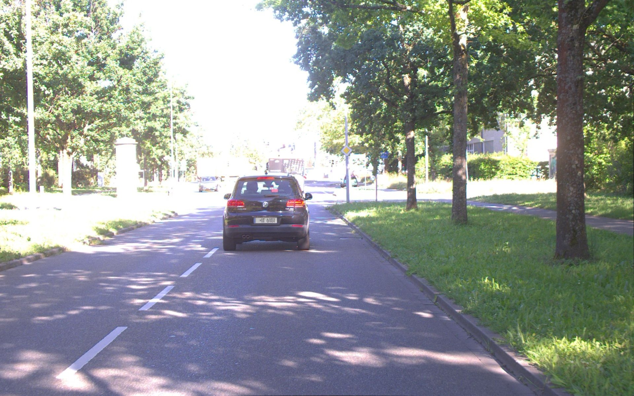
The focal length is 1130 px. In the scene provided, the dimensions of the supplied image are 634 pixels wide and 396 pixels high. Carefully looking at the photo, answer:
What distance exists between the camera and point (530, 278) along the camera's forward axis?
1518 centimetres

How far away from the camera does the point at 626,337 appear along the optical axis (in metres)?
9.33

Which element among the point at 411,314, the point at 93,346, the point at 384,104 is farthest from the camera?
the point at 384,104

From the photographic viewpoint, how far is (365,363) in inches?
370

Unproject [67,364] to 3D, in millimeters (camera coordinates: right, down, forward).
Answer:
(-2018, 1381, 9235)

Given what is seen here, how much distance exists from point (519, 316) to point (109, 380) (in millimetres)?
4488

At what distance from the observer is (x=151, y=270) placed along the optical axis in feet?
61.7

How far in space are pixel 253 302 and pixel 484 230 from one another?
13.6 meters

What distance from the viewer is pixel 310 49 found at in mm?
39713

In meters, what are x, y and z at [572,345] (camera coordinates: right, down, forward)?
(2.04, 1.19, 8.95)

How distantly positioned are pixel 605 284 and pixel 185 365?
23.2 feet

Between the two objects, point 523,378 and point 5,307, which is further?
point 5,307

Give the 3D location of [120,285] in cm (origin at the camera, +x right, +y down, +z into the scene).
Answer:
(-279, 131, 1625)

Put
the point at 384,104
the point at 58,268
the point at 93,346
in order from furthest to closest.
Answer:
the point at 384,104 > the point at 58,268 > the point at 93,346

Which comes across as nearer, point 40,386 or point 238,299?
point 40,386

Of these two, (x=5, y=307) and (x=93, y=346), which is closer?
(x=93, y=346)

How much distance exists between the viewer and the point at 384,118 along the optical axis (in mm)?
41290

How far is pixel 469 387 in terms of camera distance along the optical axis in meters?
8.31

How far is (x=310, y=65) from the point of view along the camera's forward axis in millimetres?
39592

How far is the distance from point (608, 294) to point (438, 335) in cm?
308

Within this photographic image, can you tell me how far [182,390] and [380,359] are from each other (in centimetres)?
206

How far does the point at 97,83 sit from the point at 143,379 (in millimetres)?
41297

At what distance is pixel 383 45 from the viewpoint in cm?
3724
